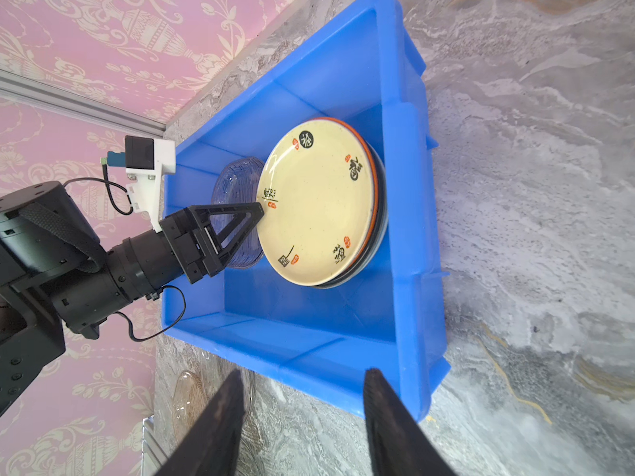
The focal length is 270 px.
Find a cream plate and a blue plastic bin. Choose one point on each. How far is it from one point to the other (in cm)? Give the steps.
Cream plate: at (317, 185), depth ≈ 27.4 cm
Blue plastic bin: at (309, 336), depth ≈ 28.1 cm
Gap in the image plane ≈ 14.6 cm
Depth gap = 28.1 − 27.4 = 0.7 cm
Distance = √(gap in the image plane² + depth gap²) = √(14.6² + 0.7²) = 14.6 cm
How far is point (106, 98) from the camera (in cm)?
63.1
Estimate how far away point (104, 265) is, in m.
0.255
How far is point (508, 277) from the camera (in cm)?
19.0
